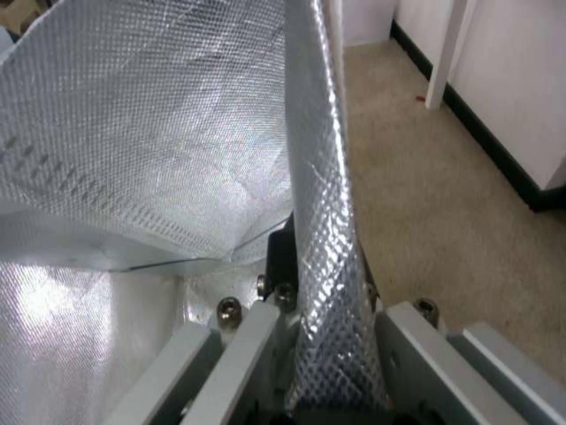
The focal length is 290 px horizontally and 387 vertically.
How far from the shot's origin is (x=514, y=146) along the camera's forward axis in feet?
2.740

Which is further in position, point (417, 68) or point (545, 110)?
point (417, 68)

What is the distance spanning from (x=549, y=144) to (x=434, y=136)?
12.13 inches

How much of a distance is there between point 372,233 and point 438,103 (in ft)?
1.875

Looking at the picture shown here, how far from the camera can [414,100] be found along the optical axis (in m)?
1.107

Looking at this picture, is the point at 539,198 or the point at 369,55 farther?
the point at 369,55

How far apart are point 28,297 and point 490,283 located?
0.848 metres

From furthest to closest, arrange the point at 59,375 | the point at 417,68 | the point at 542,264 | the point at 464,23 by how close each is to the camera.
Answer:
the point at 417,68, the point at 464,23, the point at 542,264, the point at 59,375

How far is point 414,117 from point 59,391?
44.44 inches

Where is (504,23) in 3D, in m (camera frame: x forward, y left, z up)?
(0.811, -0.635, 0.414)

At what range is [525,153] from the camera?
0.804m

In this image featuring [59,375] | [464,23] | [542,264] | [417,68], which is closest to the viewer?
[59,375]

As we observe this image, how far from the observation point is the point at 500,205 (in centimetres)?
81.5

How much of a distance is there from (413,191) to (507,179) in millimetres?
293

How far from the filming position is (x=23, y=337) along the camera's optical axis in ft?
0.589

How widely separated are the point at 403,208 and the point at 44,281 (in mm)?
822

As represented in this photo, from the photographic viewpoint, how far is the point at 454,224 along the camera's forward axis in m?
0.792

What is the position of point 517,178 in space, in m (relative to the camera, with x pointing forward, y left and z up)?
(0.831, -0.688, 0.080)

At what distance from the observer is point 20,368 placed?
178 millimetres

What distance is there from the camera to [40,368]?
186 millimetres

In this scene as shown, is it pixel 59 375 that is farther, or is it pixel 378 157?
pixel 378 157

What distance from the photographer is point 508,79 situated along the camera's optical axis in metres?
0.825

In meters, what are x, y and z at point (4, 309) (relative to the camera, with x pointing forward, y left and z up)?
(0.171, 0.171, -0.043)
